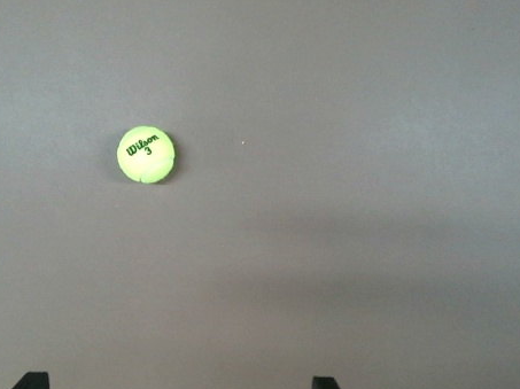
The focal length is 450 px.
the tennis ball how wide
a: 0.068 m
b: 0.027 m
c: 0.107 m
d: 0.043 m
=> a
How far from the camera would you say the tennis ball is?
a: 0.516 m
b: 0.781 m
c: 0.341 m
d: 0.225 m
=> a
